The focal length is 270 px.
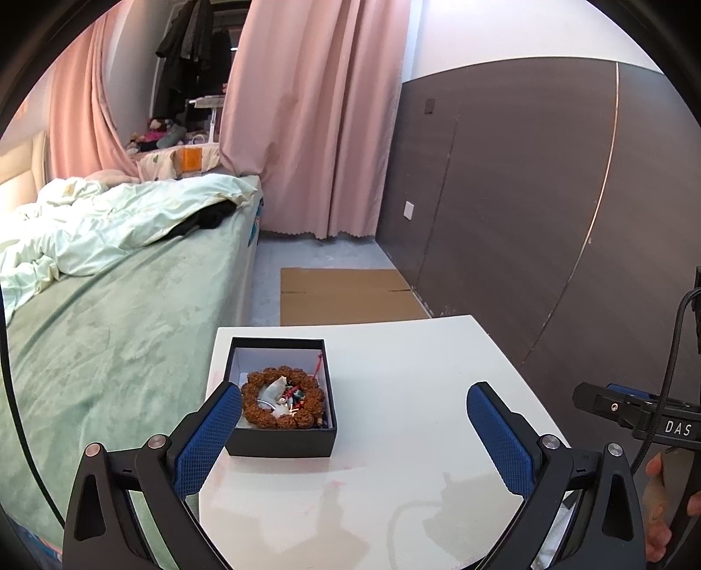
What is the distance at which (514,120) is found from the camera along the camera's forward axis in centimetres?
61.0

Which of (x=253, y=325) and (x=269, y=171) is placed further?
(x=269, y=171)

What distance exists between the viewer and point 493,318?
0.827 meters

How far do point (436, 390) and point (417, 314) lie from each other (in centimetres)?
91.7

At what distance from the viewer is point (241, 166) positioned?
1.243 m

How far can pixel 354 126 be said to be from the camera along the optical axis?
4.305 ft

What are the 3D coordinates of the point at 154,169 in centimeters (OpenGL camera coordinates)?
(-125.1, 85.9, -119.3)

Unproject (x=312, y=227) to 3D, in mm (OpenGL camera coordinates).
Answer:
(-257, 495, -1650)

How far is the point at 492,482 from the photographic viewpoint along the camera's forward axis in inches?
8.44

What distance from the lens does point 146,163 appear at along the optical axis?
3.774 feet

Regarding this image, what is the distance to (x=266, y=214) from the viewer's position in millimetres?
1516

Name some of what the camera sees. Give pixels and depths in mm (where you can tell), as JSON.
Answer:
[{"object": "brown beaded bracelet", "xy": [282, 403]}, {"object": "white table", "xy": [416, 376], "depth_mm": 338}, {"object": "dark panelled wall", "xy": [547, 197], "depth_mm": 568}]

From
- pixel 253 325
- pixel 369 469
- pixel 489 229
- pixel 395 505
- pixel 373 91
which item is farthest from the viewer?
pixel 373 91

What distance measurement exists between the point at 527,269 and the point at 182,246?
3.100 ft

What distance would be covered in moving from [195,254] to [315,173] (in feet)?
3.706

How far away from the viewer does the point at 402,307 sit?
1.246 meters

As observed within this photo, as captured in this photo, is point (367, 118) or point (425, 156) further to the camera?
point (367, 118)

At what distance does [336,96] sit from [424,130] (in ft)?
1.723
